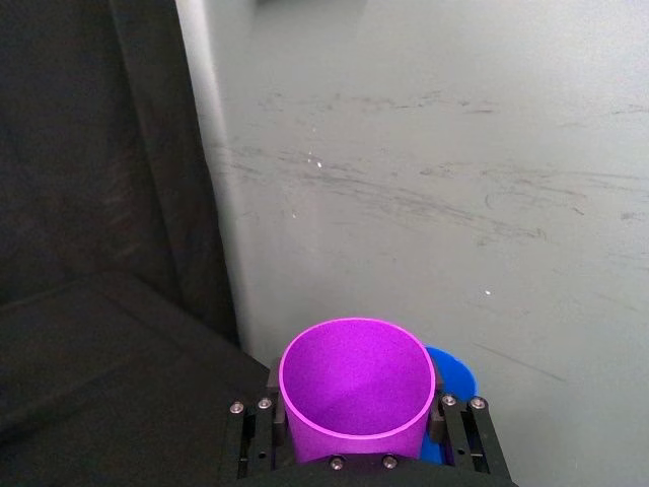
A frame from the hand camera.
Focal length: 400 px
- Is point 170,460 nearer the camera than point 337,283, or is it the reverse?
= point 170,460
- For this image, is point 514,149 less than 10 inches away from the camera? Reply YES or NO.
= NO
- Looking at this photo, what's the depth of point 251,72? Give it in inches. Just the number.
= 29.7
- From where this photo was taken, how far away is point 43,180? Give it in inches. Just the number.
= 26.5
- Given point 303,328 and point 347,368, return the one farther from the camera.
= point 303,328
